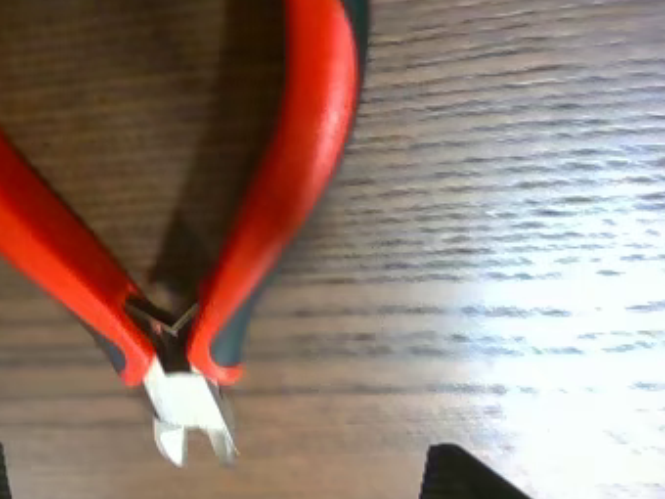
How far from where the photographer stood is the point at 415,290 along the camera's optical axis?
0.12 metres

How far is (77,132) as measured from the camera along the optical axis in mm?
99

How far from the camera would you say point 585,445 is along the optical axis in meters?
0.15

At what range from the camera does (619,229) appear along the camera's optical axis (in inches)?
4.65

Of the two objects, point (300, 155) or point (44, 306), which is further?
point (44, 306)

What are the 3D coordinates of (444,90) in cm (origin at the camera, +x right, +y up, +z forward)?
(1.7, 2.4, 10.2)

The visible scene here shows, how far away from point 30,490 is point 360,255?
0.330 ft

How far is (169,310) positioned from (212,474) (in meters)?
0.05

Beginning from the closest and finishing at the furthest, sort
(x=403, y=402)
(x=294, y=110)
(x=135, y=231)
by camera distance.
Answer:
(x=294, y=110) < (x=135, y=231) < (x=403, y=402)

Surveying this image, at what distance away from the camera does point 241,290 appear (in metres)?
0.10

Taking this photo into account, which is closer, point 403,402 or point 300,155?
point 300,155

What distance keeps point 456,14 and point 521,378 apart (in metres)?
0.07

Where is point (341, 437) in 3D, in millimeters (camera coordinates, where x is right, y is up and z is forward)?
(1, -41, 141)

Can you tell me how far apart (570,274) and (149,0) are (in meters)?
0.09

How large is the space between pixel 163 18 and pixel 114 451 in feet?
0.32

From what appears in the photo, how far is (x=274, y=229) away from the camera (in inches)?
3.79

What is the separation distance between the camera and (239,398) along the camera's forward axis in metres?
0.13

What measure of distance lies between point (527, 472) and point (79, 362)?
0.331 feet

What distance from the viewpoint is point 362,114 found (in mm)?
102

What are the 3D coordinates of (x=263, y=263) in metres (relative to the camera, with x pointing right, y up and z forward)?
(-0.011, -0.002, 0.100)

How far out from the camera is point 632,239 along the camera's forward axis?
11.9cm

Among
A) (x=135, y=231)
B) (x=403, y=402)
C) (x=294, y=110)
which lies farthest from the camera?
(x=403, y=402)
